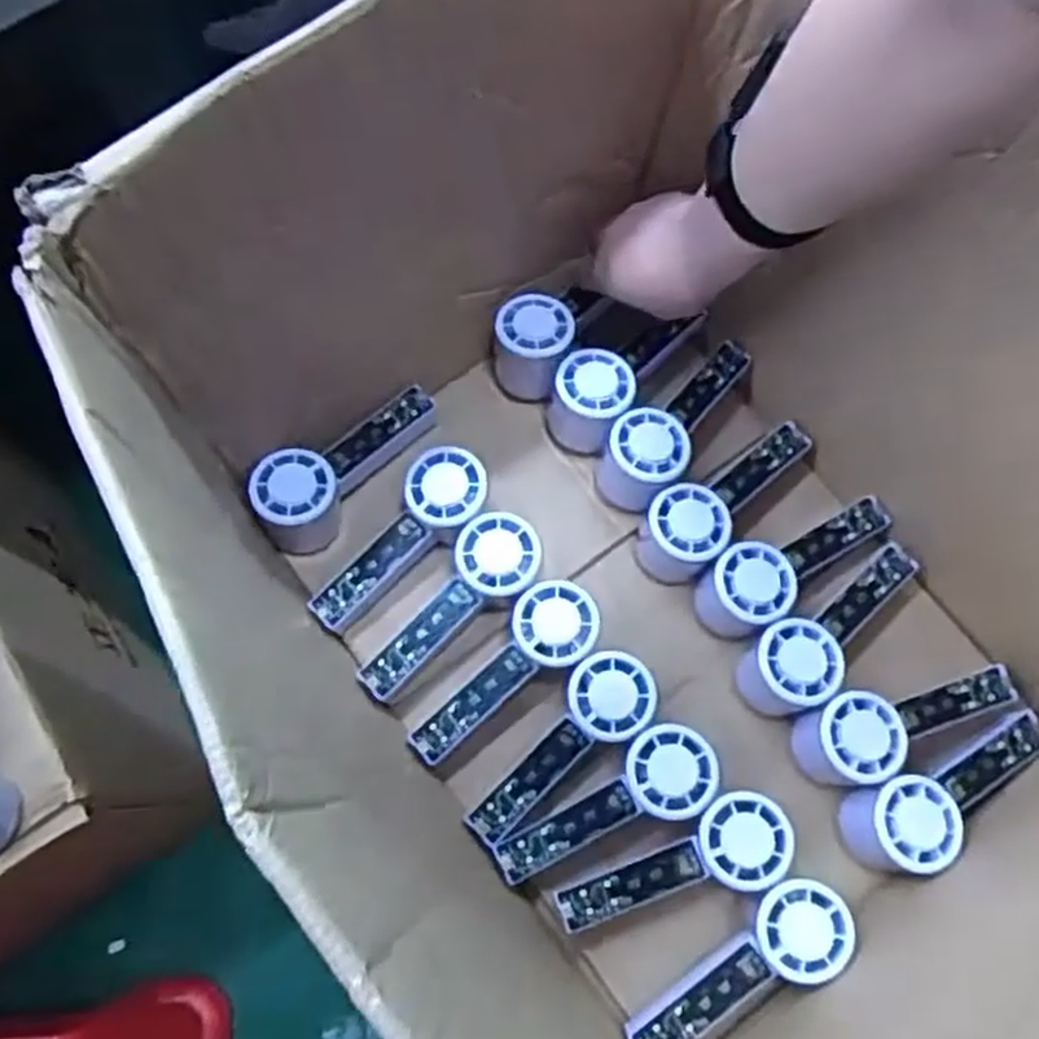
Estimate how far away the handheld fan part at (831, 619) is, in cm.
61.9
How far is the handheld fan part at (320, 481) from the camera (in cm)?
64.3
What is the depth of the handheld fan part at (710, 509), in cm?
64.8
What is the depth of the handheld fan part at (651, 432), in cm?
65.9
